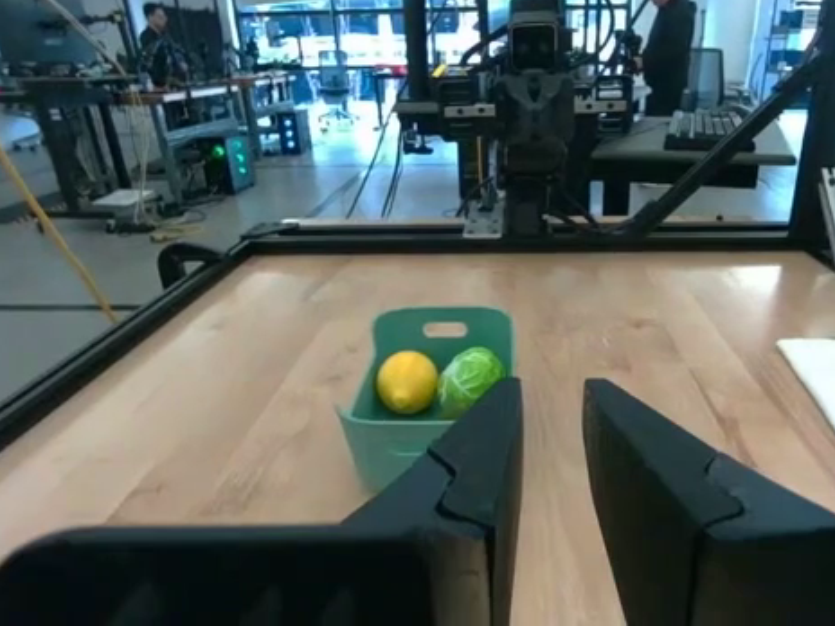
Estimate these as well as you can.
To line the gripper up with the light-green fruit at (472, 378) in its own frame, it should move 3.1 centimetres to the left and 11.7 centimetres down.
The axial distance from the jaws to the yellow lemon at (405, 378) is 25.2 centimetres.
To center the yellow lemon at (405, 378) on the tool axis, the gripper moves 7.6 centimetres to the left and 12.1 centimetres down.
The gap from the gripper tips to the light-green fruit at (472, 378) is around 27.3 centimetres.
